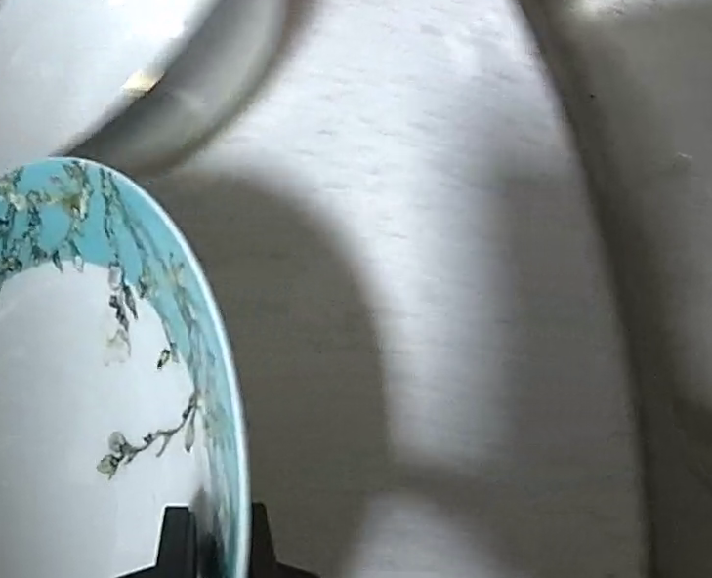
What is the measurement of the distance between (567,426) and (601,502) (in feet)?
0.065

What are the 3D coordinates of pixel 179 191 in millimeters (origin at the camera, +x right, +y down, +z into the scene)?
(-63, -36, 210)

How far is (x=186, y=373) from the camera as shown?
144mm

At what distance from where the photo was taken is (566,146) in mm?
154

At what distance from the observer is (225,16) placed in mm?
167

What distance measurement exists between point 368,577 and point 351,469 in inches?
1.16

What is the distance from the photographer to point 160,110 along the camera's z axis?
0.181m

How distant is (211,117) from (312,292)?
0.081 metres

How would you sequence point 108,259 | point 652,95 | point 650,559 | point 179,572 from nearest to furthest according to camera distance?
point 179,572 < point 650,559 < point 108,259 < point 652,95

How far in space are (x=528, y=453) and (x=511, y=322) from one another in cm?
3.2

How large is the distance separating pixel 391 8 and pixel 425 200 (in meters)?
0.075

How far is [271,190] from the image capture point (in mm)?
191

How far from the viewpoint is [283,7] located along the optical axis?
0.212m

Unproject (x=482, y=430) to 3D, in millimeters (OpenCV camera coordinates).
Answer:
(32, 34, 144)

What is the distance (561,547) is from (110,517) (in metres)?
0.116

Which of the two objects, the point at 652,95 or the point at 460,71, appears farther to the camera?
the point at 652,95

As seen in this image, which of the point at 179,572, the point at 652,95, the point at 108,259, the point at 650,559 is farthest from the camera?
the point at 652,95

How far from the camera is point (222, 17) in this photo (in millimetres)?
167

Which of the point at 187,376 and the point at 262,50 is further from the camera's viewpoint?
the point at 262,50

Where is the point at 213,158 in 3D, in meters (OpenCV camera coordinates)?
(-0.049, -0.047, 0.206)

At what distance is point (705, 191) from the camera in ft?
1.081

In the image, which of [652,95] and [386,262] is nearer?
[386,262]

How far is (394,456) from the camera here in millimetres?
151
